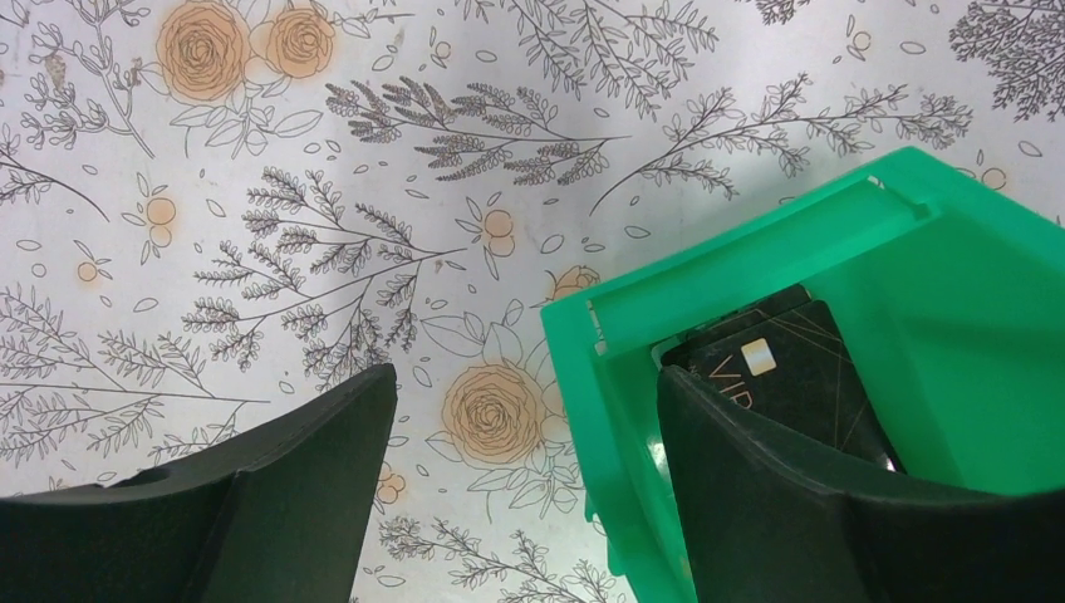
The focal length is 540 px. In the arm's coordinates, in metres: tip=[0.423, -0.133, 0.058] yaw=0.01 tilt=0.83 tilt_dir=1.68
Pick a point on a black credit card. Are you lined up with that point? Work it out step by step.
Black credit card: at (778, 364)
Going straight down, the gripper lands at: (543, 350)
Error right in the image ≈ 0.081 m
Error up in the image ≈ -0.002 m
Image right, in the arm's axes = (cos(yaw), sin(yaw)) = (cos(0.01), sin(0.01)) = (1.000, 0.010)
Image up, in the arm's axes = (-sin(yaw), cos(yaw)) = (-0.010, 1.000)
Move = error right · image right + error up · image up = 0.081 · (1.000, 0.010) + (-0.002) · (-0.010, 1.000) = (0.081, -0.001) m
Target = tip + move = (0.423, -0.133) + (0.081, -0.001) = (0.504, -0.134) m
Length of the move = √(0.081² + (-0.001)²) = 0.081 m
Lined up (within 0.02 m)? 0.081 ≥ 0.02, so no
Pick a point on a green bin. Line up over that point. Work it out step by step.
Green bin: at (929, 260)
Going straight down, the gripper lands at: (543, 350)
Error right in the image ≈ 0.113 m
Error up in the image ≈ 0.033 m
Image right, in the arm's axes = (cos(yaw), sin(yaw)) = (cos(0.01), sin(0.01)) = (1.000, 0.010)
Image up, in the arm's axes = (-sin(yaw), cos(yaw)) = (-0.010, 1.000)
Move = error right · image right + error up · image up = 0.113 · (1.000, 0.010) + 0.033 · (-0.010, 1.000) = (0.113, 0.034) m
Target = tip + move = (0.423, -0.133) + (0.113, 0.034) = (0.536, -0.099) m
Length of the move = √(0.113² + 0.034²) = 0.118 m
Lined up before the move (within 0.02 m)? 0.118 ≥ 0.02, so no
